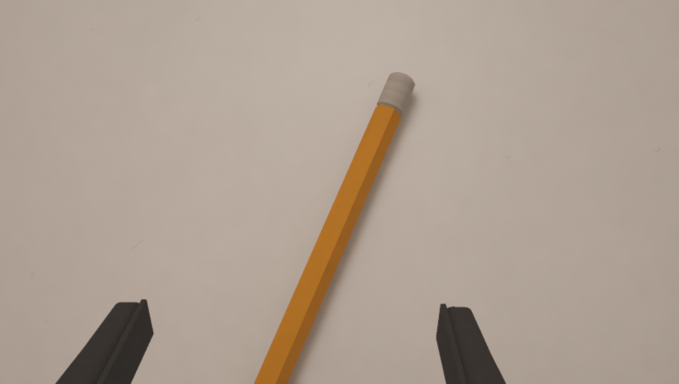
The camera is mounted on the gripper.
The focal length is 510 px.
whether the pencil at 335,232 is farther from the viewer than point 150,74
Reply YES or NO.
NO
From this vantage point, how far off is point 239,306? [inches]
Approx. 7.2 inches
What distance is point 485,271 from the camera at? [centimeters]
Approx. 17.2 centimeters
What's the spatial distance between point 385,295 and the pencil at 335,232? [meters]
Approx. 0.028 meters
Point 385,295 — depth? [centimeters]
Approx. 17.5 centimeters
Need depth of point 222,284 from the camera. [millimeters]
Approx. 186 millimeters
